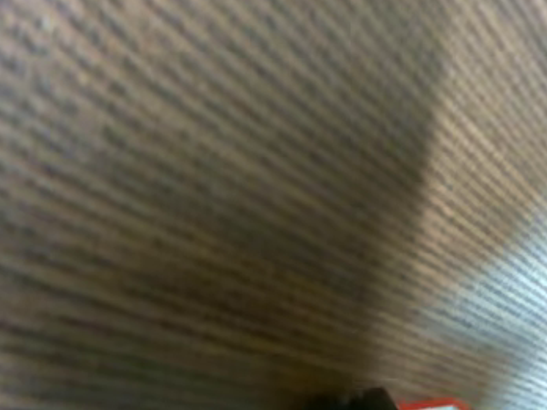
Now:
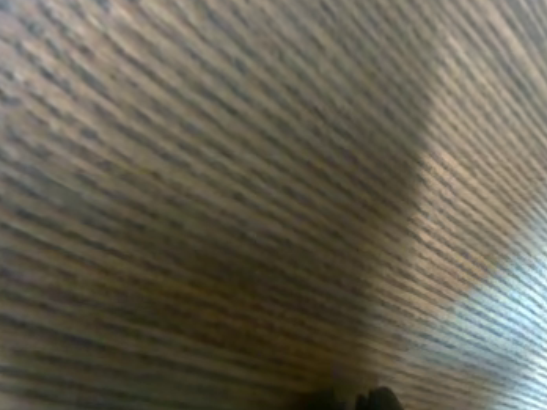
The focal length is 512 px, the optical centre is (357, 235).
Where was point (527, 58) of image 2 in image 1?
out of view
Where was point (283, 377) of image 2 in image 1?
[303, 350]
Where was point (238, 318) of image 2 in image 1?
[260, 287]
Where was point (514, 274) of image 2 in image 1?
[534, 253]
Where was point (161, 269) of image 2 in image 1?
[185, 233]
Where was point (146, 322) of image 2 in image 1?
[169, 288]
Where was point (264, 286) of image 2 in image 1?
[287, 255]
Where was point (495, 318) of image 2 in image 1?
[513, 297]
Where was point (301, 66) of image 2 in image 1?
[331, 27]
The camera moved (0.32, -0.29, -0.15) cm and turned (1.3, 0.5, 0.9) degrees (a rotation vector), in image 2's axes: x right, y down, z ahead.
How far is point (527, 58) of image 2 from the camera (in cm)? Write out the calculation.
Same point in image 1: out of view, so can't triangulate
Depth ≈ 9.2 cm
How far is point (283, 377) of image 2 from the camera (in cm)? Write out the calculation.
Same point in image 1: (303, 350)
Lens distortion: small
With the camera's turn undone = (303, 350) rotated by (-1.3, -0.5, -0.9) degrees = (300, 363)
Disparity in x = 300 - 283 = 17 px
Pixels from centre = 300 - 357 = -57 px
Depth = (focal length * move right - pixels from centre * move ahead) / disparity = (512 * 0.32 - (-57) * (-0.15)) / 17 = (163.84 - 8.55) / 17 = 155.29 / 17 = 9.1 cm
